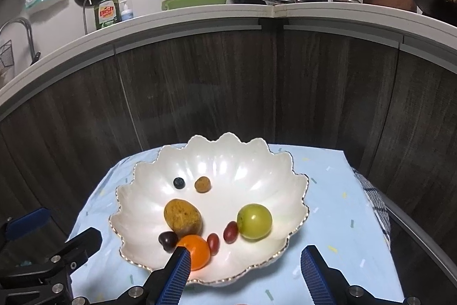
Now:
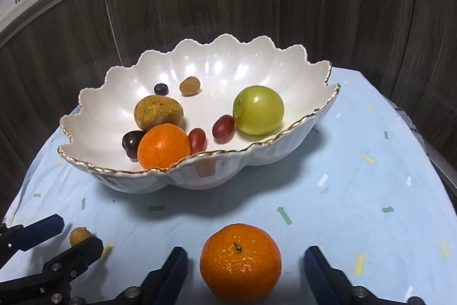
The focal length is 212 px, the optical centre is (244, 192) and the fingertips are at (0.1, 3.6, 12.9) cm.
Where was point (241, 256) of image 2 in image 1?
out of view
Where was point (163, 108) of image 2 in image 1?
[188, 218]
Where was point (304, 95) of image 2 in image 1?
[287, 203]
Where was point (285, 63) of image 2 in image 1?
[274, 172]
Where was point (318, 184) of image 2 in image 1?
[292, 273]
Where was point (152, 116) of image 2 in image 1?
[181, 225]
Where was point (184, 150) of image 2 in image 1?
[206, 254]
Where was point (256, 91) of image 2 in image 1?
[253, 209]
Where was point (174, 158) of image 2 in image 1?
[200, 262]
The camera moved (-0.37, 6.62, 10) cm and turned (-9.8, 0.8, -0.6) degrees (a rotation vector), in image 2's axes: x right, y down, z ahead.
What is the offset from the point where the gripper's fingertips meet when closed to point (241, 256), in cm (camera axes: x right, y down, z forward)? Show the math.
Match in image 1: out of view, so can't triangulate
Estimated depth ≈ 10.2 cm
Right of the camera = (x - centre x) × depth / focal length = (241 - 244) × 10.2 / 212 = -0.1 cm
Down from the camera = (y - centre y) × depth / focal length = (256 - 192) × 10.2 / 212 = 3.1 cm
From the fingertips = (right, down, depth) - fingertips = (-0.1, 3.1, 10.2) - (0.1, 3.6, 12.9) = (-0.2, -0.5, -2.7) cm
Is that point where the fingertips would close? maybe
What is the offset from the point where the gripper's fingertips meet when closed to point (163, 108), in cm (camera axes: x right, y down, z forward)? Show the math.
Match in image 1: (188, 218)
Lens distortion: too large to triangulate
Estimated depth ≈ 17.9 cm
Right of the camera ≈ -7.7 cm
Down from the camera ≈ -7.9 cm
From the fingertips = (right, down, depth) - fingertips = (-7.7, -7.9, 17.9) - (0.1, 3.6, 12.9) = (-7.8, -11.5, 5.0) cm
Is that point where the fingertips would close? no
